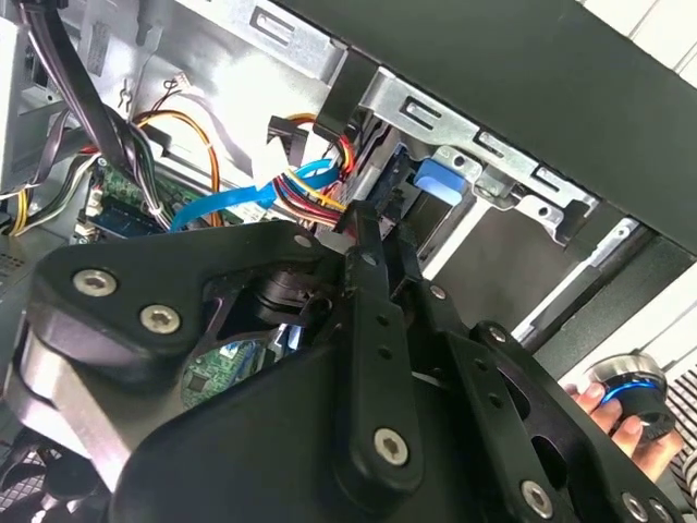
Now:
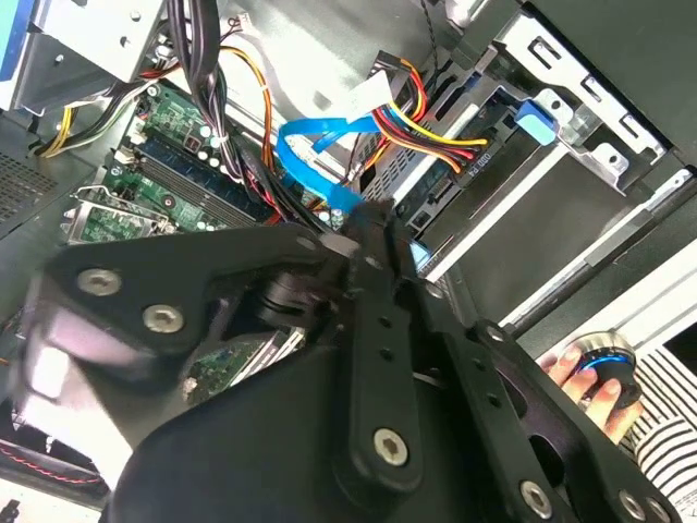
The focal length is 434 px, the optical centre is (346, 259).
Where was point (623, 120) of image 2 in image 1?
[536, 174]
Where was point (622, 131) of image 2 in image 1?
[538, 185]
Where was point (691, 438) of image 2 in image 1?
out of view
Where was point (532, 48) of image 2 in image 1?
[404, 110]
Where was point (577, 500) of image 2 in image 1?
on the gripper
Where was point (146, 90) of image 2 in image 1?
[96, 162]
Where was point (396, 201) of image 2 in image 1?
hidden
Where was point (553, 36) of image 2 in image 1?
[425, 95]
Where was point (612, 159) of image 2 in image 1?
[542, 211]
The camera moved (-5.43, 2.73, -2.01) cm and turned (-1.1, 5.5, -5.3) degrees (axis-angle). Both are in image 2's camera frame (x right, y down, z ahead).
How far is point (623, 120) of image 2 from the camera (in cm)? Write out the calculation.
Match in image 1: (536, 174)
Lens distortion: small
Corrected for the turn = (536, 174) rotated by (1.1, -5.5, 5.3) degrees = (496, 184)
Shift in x = 496 − 623 = -127 px
Pixels from centre = 496 − 346 = 150 px
Depth = (focal length × move right − pixels from centre × move ahead) ÷ shift = (434 × (-5.43) − 150 × (-2.01)) ÷ (-127) = (-2356.62 − (-301.5)) ÷ (-127) = -2055.12 ÷ (-127) = 16.2 cm
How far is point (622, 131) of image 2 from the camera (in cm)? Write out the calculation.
Match in image 1: (538, 185)
Lens distortion: small
Corrected for the turn = (538, 185) rotated by (1.1, -5.5, 5.3) degrees = (497, 195)
Shift in x = 497 − 622 = -125 px
Pixels from centre = 497 − 346 = 151 px
Depth = (focal length × move right − pixels from centre × move ahead) ÷ shift = (434 × (-5.43) − 151 × (-2.01)) ÷ (-125) = (-2356.62 − (-303.51)) ÷ (-125) = -2053.11 ÷ (-125) = 16.4 cm
